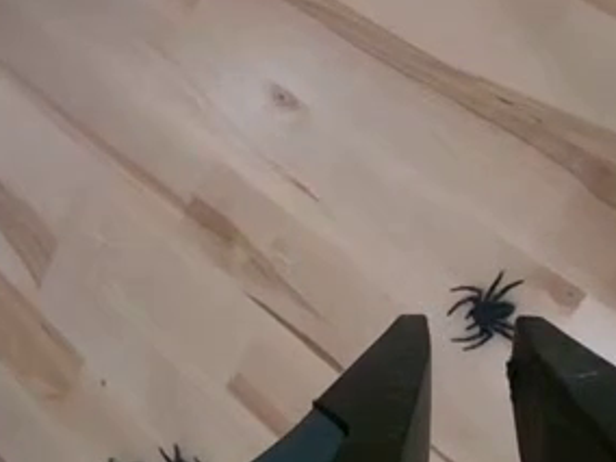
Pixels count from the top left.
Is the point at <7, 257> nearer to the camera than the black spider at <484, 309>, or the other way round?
The black spider at <484, 309>

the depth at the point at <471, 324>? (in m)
0.266 m

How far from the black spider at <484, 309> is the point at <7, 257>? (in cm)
27.7 cm

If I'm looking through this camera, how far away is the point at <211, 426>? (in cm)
33.7 cm

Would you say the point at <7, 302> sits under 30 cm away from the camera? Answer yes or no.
No

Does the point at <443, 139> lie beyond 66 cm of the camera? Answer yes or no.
No

